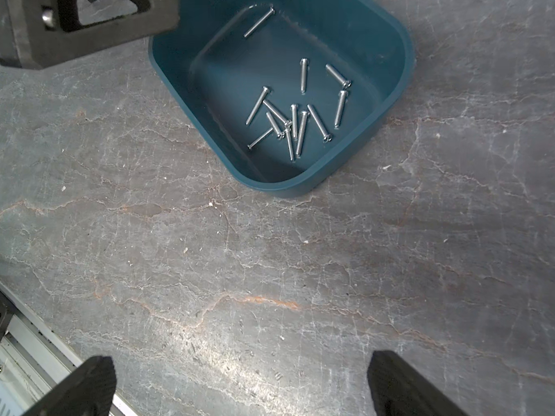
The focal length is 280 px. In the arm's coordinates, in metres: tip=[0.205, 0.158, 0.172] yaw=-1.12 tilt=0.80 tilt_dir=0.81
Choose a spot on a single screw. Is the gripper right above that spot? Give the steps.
Single screw: pixel (259, 21)
Spot straight below the gripper: (304, 331)
Error right in the image ≈ -0.035 m
Error up in the image ≈ 0.321 m
Image right, in the arm's axes = (cos(yaw), sin(yaw)) = (cos(-1.12), sin(-1.12)) = (0.436, -0.900)
Image up, in the arm's axes = (-sin(yaw), cos(yaw)) = (0.900, 0.436)
Move = error right × image right + error up × image up = -0.035 × (0.436, -0.900) + 0.321 × (0.900, 0.436) = (0.274, 0.171) m
Target = tip + move = (0.205, 0.158) + (0.274, 0.171) = (0.479, 0.329) m
Distance to move = √(0.274² + 0.171²) = 0.323 m
Lined up (within 0.02 m)? 0.323 ≥ 0.02, so no
